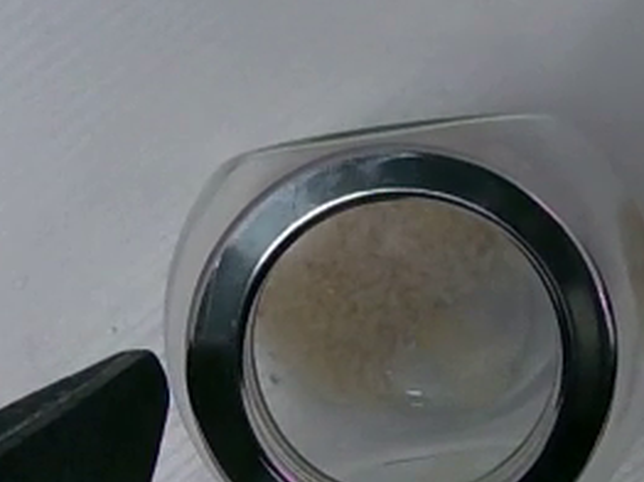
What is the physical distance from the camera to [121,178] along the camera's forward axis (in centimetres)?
25.9

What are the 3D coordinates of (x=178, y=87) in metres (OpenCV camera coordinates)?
(-0.036, -0.039, 0.257)

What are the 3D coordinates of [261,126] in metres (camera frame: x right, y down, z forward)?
(-0.015, -0.029, 0.254)

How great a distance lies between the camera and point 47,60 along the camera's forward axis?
261 mm

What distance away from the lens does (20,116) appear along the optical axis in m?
0.26

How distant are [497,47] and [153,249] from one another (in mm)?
103

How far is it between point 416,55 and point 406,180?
0.11 meters

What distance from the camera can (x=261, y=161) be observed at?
25.2 cm

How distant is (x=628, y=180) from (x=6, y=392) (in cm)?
17.1

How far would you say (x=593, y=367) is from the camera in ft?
0.48

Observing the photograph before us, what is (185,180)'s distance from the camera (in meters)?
0.26

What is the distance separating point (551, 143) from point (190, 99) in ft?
0.31

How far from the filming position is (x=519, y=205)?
0.15 metres

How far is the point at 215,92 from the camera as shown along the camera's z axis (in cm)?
25.6

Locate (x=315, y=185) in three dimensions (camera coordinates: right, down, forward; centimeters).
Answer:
(0.0, -0.8, 15.0)

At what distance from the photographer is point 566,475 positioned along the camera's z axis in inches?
5.86
